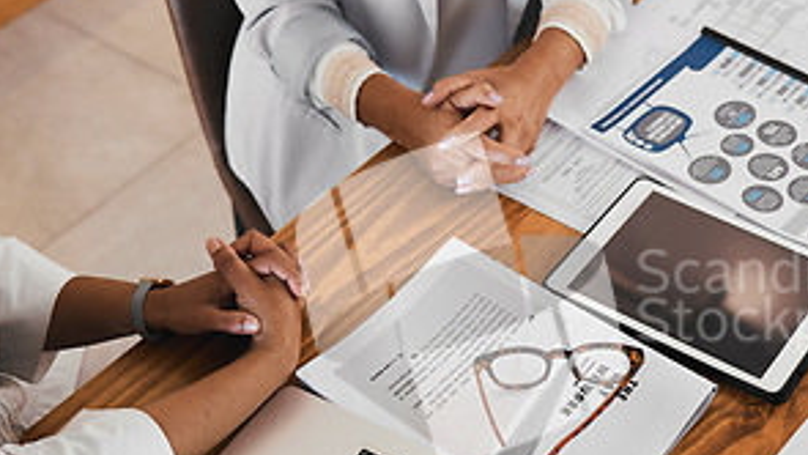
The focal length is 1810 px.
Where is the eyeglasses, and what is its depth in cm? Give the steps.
Position in the image: (538, 371)
Edge pixels: (483, 407), (642, 357)
Span in pixels = sqrt((642 - 483)^2 + (407 - 357)^2) = 167 px
Physical span ≈ 13.6 cm
Distance from the camera = focal length * physical span / span in pixels = 1810 * 13.6 / 167 = 147.4 cm
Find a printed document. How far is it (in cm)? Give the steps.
Position in the image: (480, 412)
Edge pixels: (354, 330), (666, 450)
Span in pixels = sqrt((666 - 354)^2 + (450 - 330)^2) = 334 px
Physical span ≈ 27.1 cm
Distance from the camera = focal length * physical span / span in pixels = 1810 * 27.1 / 334 = 146.9 cm
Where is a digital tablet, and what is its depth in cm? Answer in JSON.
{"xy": [708, 286], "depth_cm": 150.8}
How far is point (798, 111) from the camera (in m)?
1.661
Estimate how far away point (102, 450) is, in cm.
139.1
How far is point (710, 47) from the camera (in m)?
1.736
